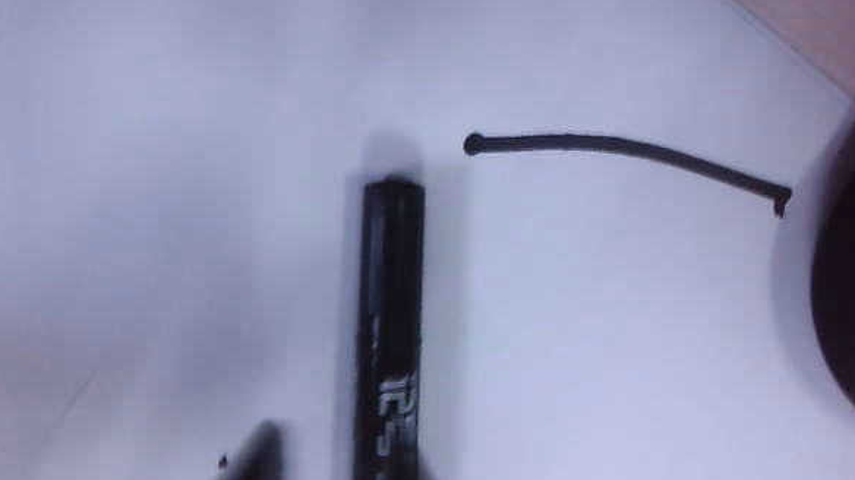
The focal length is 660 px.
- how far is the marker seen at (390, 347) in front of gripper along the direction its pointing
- The marker seen at (390, 347): 5.0cm.
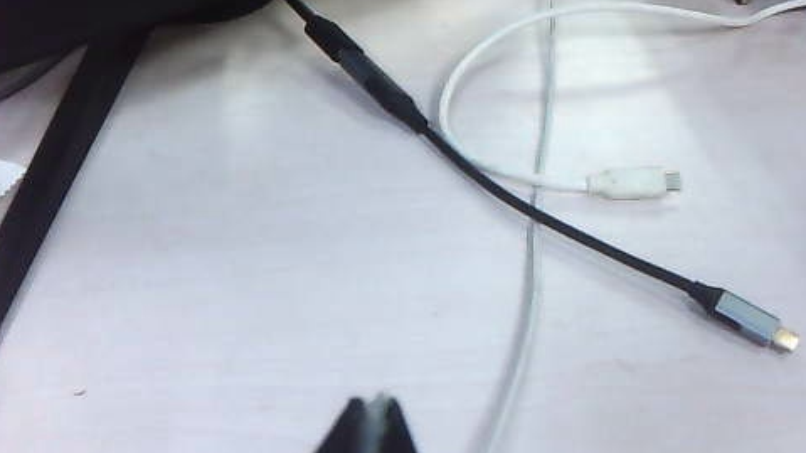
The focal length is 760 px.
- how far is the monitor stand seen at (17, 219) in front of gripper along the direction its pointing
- The monitor stand seen at (17, 219): 17.0cm.
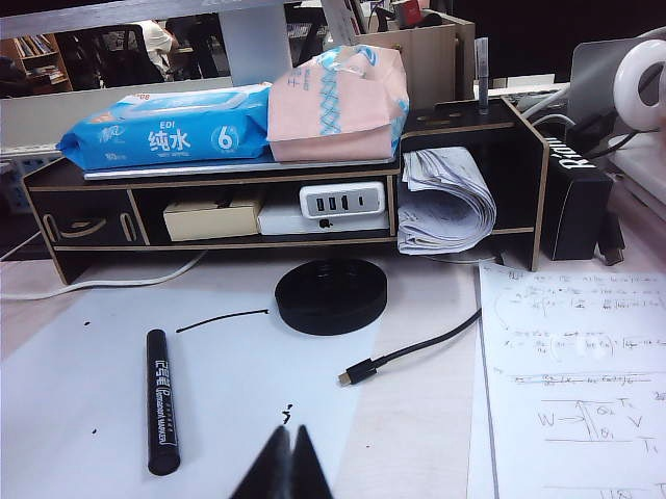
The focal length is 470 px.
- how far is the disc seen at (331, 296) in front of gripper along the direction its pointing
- The disc seen at (331, 296): 26.9cm.
